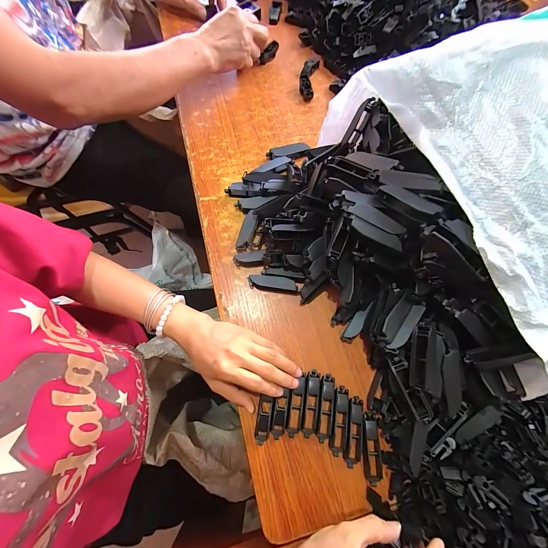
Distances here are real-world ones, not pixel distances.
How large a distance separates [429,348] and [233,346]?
0.215 m

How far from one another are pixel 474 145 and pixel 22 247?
441mm

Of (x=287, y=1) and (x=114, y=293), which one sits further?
(x=287, y=1)

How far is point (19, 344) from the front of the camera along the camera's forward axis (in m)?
0.180

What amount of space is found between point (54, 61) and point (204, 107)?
0.215 m

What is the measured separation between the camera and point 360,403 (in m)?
0.311

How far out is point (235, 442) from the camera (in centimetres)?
44.0

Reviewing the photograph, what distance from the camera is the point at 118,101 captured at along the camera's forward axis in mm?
358

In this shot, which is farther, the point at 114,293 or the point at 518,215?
the point at 114,293

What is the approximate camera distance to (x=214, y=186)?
16.41 inches

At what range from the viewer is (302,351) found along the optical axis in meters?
0.341

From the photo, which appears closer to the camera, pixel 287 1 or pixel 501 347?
pixel 501 347

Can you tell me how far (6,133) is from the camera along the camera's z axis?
440 millimetres

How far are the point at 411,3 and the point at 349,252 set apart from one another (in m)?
0.470

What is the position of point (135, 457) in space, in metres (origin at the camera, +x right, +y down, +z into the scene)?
(-0.163, 0.216, 0.295)

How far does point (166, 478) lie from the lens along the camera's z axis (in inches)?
17.27

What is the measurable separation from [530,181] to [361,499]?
0.374m

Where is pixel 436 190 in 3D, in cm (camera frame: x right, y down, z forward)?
(17.4, -8.9, 26.7)

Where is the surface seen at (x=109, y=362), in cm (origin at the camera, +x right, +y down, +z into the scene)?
(-16.8, 9.1, 25.6)

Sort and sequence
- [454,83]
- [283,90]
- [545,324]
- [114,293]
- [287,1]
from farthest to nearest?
[287,1]
[283,90]
[114,293]
[454,83]
[545,324]

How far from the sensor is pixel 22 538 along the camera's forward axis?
158mm

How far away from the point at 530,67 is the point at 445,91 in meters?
0.068

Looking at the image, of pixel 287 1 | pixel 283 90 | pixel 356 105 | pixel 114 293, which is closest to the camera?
pixel 114 293
